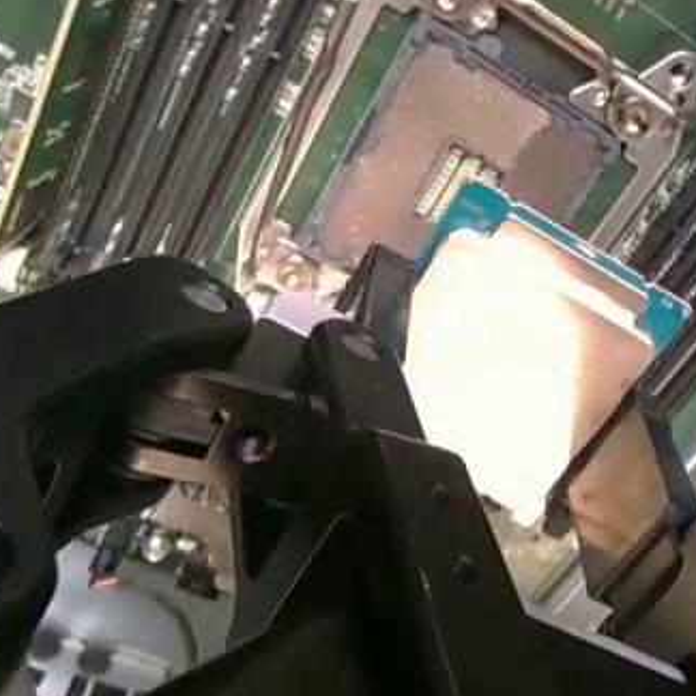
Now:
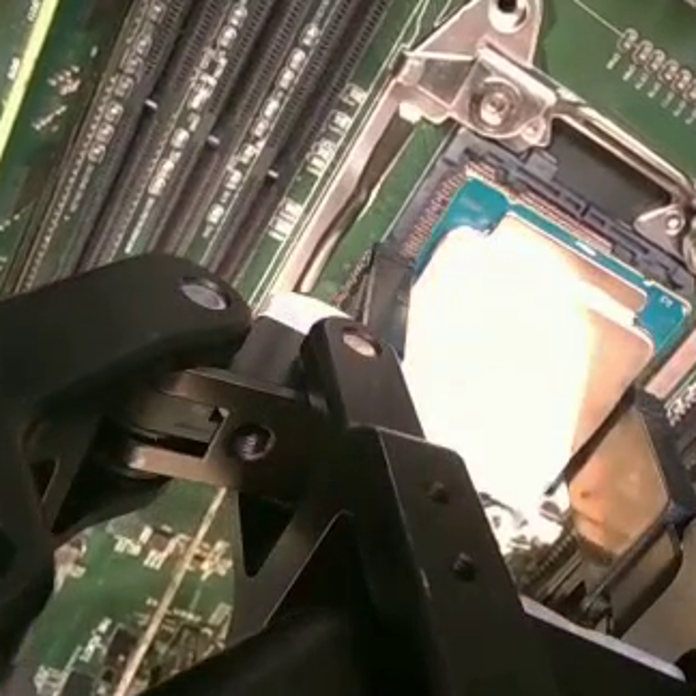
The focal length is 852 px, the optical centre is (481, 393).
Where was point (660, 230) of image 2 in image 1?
[590, 102]
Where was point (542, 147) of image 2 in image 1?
[489, 30]
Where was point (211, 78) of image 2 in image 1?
out of view
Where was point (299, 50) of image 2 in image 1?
out of view
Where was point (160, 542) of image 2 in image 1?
hidden
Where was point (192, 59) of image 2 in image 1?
out of view
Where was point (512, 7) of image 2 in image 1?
out of view
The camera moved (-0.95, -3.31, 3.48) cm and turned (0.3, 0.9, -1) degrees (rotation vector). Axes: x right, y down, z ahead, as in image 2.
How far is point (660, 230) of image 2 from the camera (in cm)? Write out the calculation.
Match in image 1: (590, 102)
Lens distortion: small
With the camera's turn undone = (590, 102) rotated by (-0.3, -0.9, 1) degrees = (581, 109)
Parallax in y = 109 − 230 = -121 px
Pixels from centre = 109 − 393 = -284 px
Depth = (focal length × move down − pixels from centre × move ahead) ÷ parallax = (852 × (-3.31) − (-284) × 3.48) ÷ (-121) = (-2820.12 − (-988.32)) ÷ (-121) = -1831.8 ÷ (-121) = 15.1 cm
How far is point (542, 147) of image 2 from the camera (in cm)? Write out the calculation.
Match in image 1: (489, 30)
Lens distortion: small
With the camera's turn undone = (489, 30) rotated by (-0.3, -0.9, 1) degrees = (482, 35)
Parallax in y = 35 − 147 = -112 px
Pixels from centre = 35 − 393 = -358 px
Depth = (focal length × move down − pixels from centre × move ahead) ÷ parallax = (852 × (-3.31) − (-358) × 3.48) ÷ (-112) = (-2820.12 − (-1245.84)) ÷ (-112) = -1574.28 ÷ (-112) = 14.1 cm
